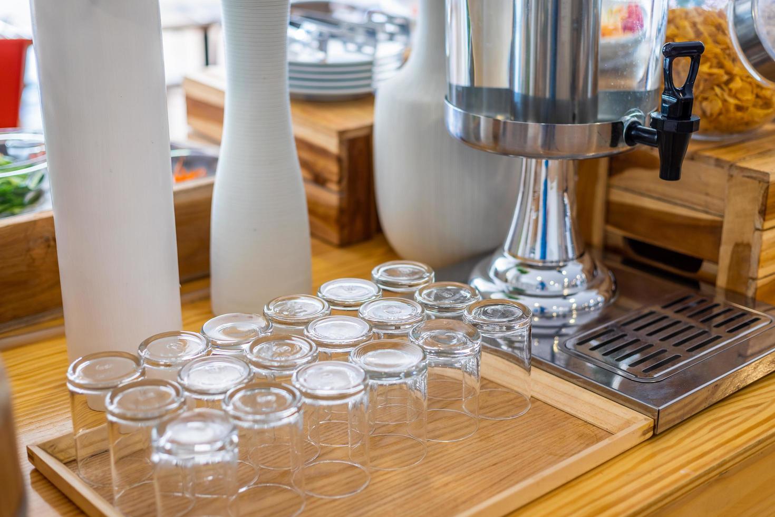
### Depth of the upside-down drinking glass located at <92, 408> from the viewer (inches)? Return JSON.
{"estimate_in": 44.8}

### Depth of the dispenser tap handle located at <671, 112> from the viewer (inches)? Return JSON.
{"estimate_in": 48.4}

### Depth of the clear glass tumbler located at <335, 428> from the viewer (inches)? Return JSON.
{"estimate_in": 48.3}

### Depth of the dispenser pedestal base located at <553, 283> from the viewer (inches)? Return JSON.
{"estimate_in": 55.4}

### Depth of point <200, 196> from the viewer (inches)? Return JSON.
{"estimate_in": 59.2}

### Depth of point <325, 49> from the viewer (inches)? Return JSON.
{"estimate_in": 67.3}

